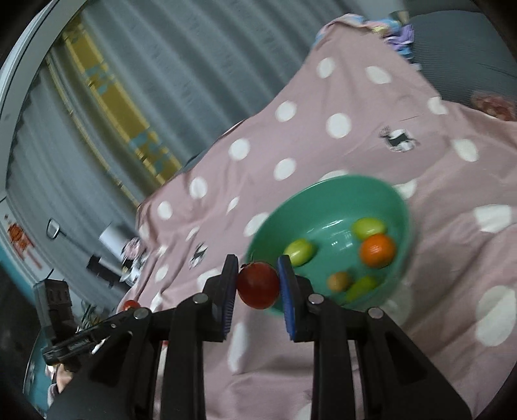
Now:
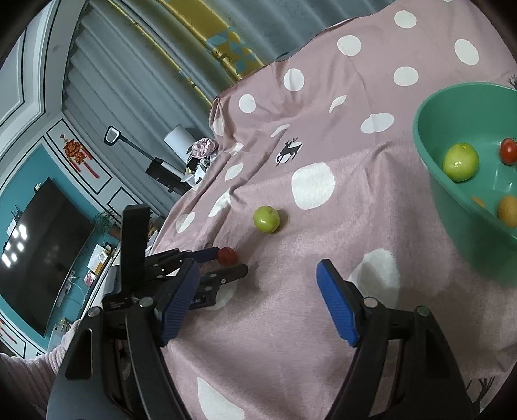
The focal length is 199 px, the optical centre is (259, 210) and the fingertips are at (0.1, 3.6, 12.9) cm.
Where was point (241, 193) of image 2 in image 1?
[168, 294]
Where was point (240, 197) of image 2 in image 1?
[168, 297]
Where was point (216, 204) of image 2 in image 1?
[152, 303]
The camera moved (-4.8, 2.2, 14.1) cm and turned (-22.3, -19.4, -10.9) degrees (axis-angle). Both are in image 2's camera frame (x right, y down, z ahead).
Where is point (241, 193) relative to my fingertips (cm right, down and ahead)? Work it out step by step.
In image 1: (168, 294)
Lens distortion: too large to triangulate
Depth ≈ 36.4 cm
Right of the camera = (x − centre x) × depth / focal length = (241 − 259) × 36.4 / 199 = -3.3 cm
Down from the camera = (y − centre y) × depth / focal length = (193 − 210) × 36.4 / 199 = -3.1 cm
From the fingertips = (right, down, depth) − fingertips = (-3.3, -3.1, 36.4) − (0.1, 3.6, 12.9) = (-3.4, -6.7, 23.5) cm
Is that point where the fingertips would close? no
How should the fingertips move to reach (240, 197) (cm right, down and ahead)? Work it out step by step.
In image 1: (168, 297)
Lens distortion: too large to triangulate
Depth ≈ 36.6 cm
Right of the camera ≈ -3.6 cm
Down from the camera ≈ -2.5 cm
From the fingertips = (right, down, depth) − fingertips = (-3.6, -2.5, 36.6) − (0.1, 3.6, 12.9) = (-3.7, -6.1, 23.7) cm
Is that point where the fingertips would close? no
